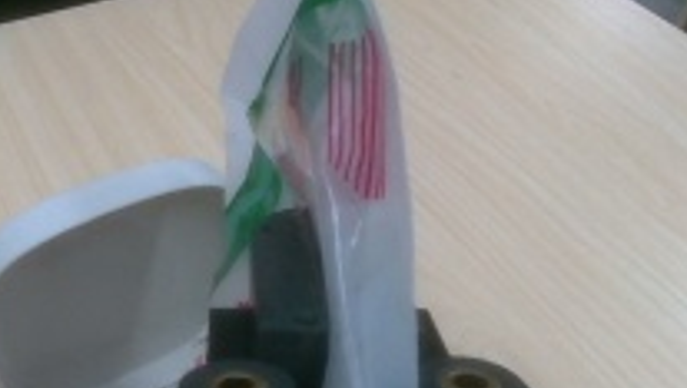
Can you tell me whether point (117, 61) or point (648, 64) is closer to the camera?
Point (117, 61)
From this vantage point, how far off is point (343, 180)?
3.5 inches
Is the camera more than 30 inches away from point (141, 157)? Write 1 for yes and 0 for no.
0
am i right that point (609, 283) is further from camera than point (121, 369)
Write 1 for yes and 0 for no.
1
Point (303, 217) — depth?
3.7 inches
In the actual world, point (609, 283) is how far from point (117, 61)?
12.9 inches
Estimate the real-world distance between point (648, 64) and point (141, 157).
14.8 inches
